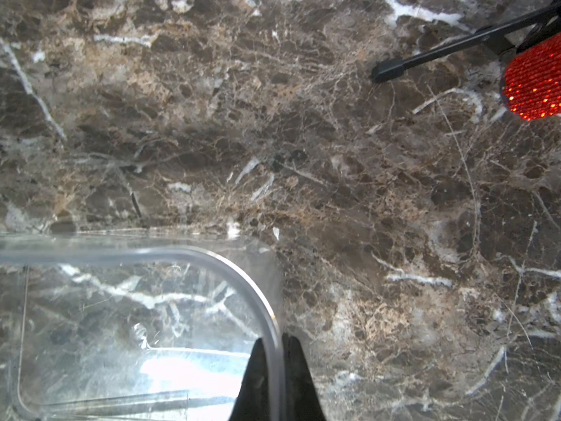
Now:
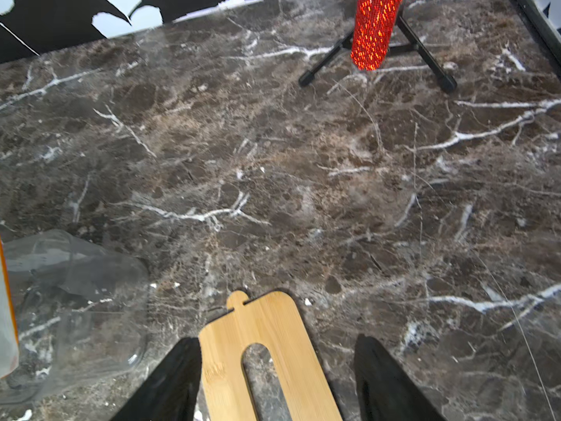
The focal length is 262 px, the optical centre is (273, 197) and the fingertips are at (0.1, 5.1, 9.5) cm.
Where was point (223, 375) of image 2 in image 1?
out of view
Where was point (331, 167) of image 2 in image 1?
[393, 263]
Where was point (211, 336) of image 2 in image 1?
out of view
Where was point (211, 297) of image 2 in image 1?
out of view
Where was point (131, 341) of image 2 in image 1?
out of view
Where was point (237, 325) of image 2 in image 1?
out of view
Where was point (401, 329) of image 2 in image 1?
out of view
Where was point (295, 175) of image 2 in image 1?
[331, 262]
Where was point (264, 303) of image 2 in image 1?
out of view
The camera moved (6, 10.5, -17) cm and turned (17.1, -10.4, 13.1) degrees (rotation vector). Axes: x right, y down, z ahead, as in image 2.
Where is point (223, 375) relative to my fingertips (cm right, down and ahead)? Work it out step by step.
In image 1: out of view, so can't triangulate
Estimated depth ~ 25.3 cm
Right of the camera ~ -4.8 cm
Down from the camera ~ 16.0 cm
Offset = (right, down, depth) - fingertips = (-4.8, 16.0, 25.3) - (0.1, 5.1, 9.5) = (-4.9, 10.9, 15.8) cm
If I closed now, would that point be between the fingertips? no
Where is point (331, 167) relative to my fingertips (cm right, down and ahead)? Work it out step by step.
In image 1: (393, 263)
Lens distortion: small
Without the rotation = (393, 263) rotated by (-17.1, 10.4, -13.1) degrees = (503, 325)
Shift in x = 503 - 331 = 172 px
Pixels from centre = 503 - 273 = 230 px
Depth = (focal length * move right - pixels from centre * move ahead) / shift = (262 * 6 - 230 * (-17)) / 172 = (1572 - (-3910)) / 172 = 5482 / 172 = 31.9 cm
Right of the camera ~ 7.1 cm
Down from the camera ~ -3.4 cm
Offset = (right, down, depth) - fingertips = (7.1, -3.4, 31.9) - (0.1, 5.1, 9.5) = (7.0, -8.5, 22.4) cm
If I closed now, would that point be between the fingertips? no
